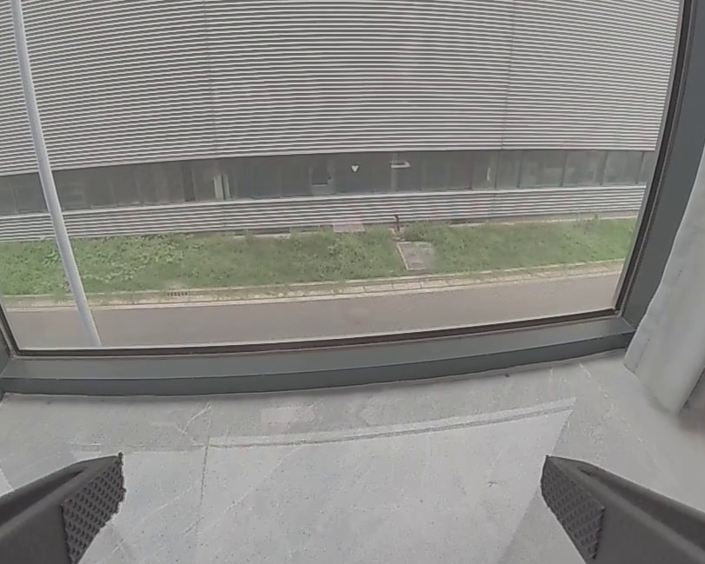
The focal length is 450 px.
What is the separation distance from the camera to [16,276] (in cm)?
77.2

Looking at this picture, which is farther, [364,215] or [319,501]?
[364,215]

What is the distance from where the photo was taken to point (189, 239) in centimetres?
79.5

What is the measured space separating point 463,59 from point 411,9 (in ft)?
0.407

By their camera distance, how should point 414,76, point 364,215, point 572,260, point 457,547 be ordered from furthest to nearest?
point 572,260 > point 364,215 > point 414,76 > point 457,547

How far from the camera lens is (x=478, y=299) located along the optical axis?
978 millimetres

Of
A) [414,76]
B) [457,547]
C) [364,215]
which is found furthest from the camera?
[364,215]

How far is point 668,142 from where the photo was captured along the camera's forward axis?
834 millimetres

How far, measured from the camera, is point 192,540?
2.026ft

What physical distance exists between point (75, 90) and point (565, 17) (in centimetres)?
86.0

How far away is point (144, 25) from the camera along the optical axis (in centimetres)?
59.2

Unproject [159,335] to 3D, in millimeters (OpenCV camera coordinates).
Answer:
(-398, 117, 894)

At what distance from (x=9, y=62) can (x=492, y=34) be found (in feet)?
2.694

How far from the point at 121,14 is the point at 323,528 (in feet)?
2.805

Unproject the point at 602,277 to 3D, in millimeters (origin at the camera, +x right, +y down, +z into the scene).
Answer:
(598, -2, 1015)

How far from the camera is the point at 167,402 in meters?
0.856

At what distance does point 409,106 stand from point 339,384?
55.3 cm

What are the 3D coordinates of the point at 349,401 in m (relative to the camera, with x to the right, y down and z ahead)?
(-0.005, 0.235, 0.887)

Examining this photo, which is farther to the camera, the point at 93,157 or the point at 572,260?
the point at 572,260

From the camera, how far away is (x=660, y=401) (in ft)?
2.829

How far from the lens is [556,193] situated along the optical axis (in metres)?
0.872

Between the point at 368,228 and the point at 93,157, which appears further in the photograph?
the point at 368,228

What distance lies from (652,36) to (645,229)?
0.427 meters
